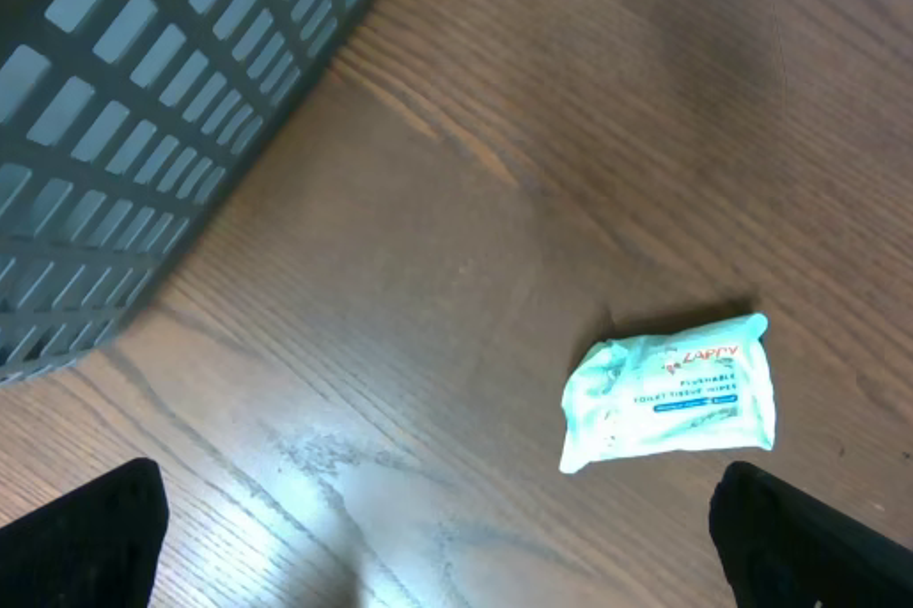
[INFO] TCP lateral offset to the teal wipes packet: Right: 14 centimetres.
[INFO] the teal wipes packet forward offset from the jaw tips along the gripper's axis: 21 centimetres.
